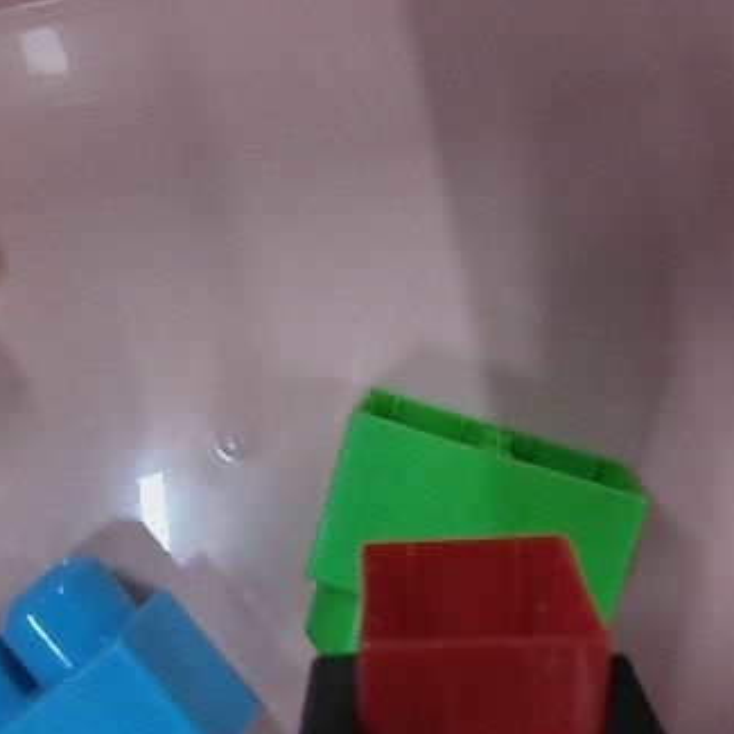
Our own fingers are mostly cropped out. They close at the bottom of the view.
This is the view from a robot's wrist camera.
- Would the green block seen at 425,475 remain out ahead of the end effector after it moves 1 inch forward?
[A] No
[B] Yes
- B
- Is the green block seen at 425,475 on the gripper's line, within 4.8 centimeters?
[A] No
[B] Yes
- B
